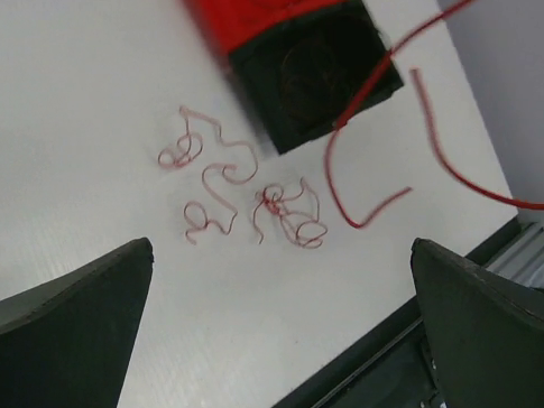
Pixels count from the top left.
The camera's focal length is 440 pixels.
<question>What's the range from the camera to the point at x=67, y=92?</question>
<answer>approximately 15.3 in</answer>
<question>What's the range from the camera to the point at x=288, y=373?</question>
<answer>approximately 17.9 in</answer>
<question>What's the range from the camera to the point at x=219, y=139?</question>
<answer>approximately 18.2 in</answer>
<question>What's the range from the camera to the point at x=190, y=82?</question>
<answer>approximately 18.0 in</answer>
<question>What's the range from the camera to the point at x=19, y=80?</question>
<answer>approximately 14.6 in</answer>
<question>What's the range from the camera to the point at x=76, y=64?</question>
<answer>approximately 15.7 in</answer>
